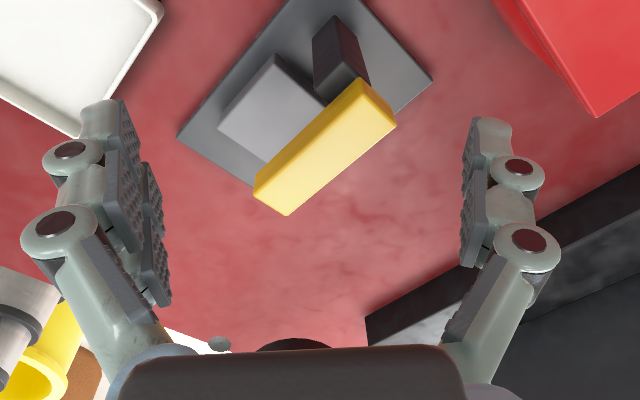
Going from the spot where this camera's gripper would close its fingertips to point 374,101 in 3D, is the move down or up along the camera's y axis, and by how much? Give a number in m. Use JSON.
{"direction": "up", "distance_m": 0.030}

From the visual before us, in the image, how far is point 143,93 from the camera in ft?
1.009

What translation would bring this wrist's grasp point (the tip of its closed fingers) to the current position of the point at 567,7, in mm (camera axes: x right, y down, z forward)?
(116, -65, 29)

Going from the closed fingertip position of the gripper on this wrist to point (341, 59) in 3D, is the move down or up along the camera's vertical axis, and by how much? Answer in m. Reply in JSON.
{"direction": "up", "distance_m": 0.054}

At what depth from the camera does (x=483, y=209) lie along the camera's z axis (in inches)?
4.07

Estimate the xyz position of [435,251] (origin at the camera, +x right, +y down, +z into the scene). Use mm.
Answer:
(134, 60, 449)

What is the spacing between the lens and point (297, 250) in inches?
17.30

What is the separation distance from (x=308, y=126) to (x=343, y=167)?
0.103 ft

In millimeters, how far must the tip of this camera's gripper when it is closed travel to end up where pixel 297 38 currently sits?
160

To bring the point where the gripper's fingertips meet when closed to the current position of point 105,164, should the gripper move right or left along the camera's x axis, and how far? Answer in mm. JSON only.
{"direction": "left", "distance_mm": 51}

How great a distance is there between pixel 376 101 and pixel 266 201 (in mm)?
89

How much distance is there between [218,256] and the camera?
0.442 metres

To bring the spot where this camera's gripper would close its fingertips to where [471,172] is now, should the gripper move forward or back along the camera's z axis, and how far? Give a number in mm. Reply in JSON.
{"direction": "back", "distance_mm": 19}

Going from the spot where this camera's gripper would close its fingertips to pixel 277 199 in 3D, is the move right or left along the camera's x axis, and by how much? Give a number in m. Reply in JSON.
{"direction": "left", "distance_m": 0.021}

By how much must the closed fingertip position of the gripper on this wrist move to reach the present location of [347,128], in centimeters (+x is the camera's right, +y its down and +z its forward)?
(2.0, -1.8, 6.2)

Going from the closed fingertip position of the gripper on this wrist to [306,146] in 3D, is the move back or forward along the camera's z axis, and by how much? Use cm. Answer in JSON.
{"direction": "forward", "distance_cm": 6.9}

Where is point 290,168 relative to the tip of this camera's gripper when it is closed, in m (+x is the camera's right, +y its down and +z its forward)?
(-0.012, 0.002, 0.078)

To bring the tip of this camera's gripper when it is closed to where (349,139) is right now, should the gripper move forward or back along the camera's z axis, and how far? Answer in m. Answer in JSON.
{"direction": "forward", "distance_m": 0.066}

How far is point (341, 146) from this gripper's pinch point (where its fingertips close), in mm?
72
